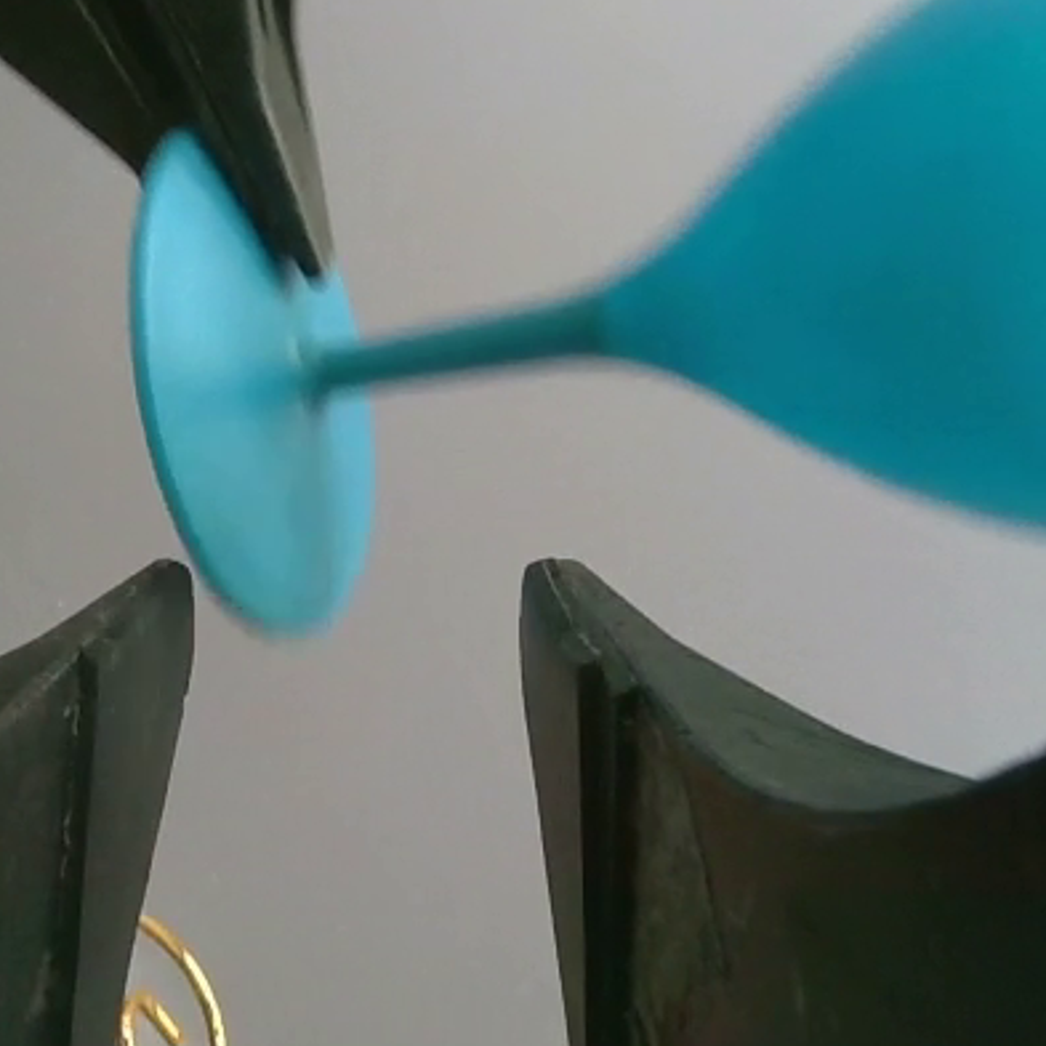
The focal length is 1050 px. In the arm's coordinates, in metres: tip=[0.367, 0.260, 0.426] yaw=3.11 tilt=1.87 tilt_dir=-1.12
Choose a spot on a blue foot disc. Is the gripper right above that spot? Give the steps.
Blue foot disc: at (267, 475)
Spot straight below the gripper: (335, 588)
Offset right in the picture ≈ -0.021 m
Offset up in the picture ≈ -0.006 m (as if seen from straight overhead; perspective puts the point's pixel above the landing spot)
Picture right, in the arm's axes = (cos(yaw), sin(yaw)) = (cos(3.11), sin(3.11)) = (-1.000, 0.032)
Picture up, in the arm's axes = (-sin(yaw), cos(yaw)) = (-0.032, -1.000)
Move = offset right · picture right + offset up · picture up = -0.021 · (-1.000, 0.032) + (-0.006) · (-0.032, -1.000) = (0.021, 0.005) m
Target = tip + move = (0.367, 0.260) + (0.021, 0.005) = (0.388, 0.265) m
Length of the move = √(0.021² + 0.005²) = 0.022 m
Lined up (within 0.02 m)? 0.022 ≥ 0.02, so no
